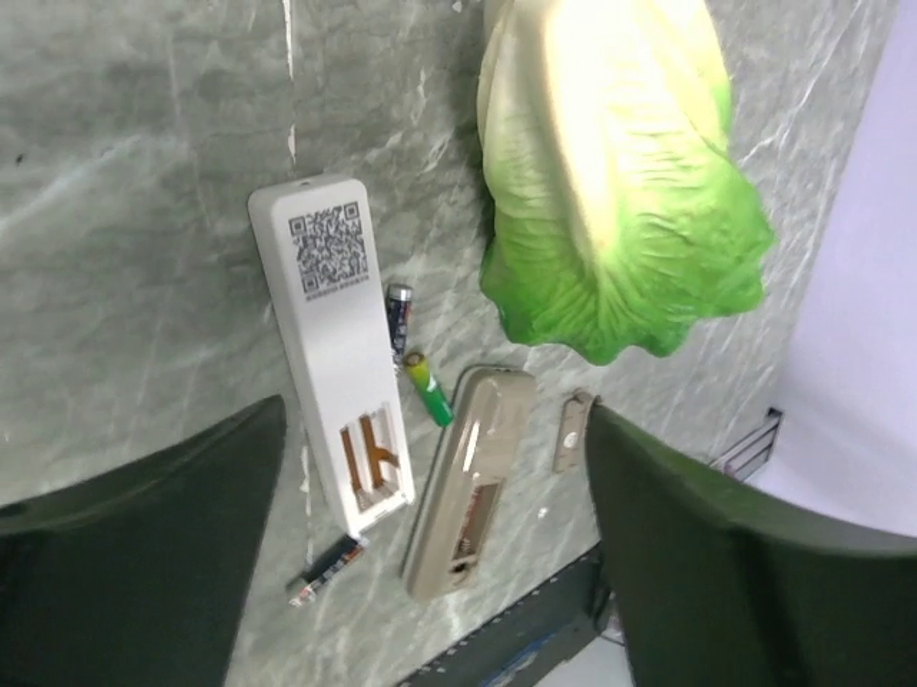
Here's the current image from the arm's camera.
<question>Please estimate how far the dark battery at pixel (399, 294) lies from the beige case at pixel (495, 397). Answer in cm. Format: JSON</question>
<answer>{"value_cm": 7.7}</answer>
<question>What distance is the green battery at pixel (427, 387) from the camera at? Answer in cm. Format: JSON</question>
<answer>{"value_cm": 25.6}</answer>
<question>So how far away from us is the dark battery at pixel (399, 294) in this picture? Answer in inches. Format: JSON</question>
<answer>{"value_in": 9.1}</answer>
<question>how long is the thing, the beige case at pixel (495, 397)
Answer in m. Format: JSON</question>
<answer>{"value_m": 0.130}</answer>
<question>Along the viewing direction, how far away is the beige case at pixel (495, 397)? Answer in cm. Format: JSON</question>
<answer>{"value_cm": 27.6}</answer>
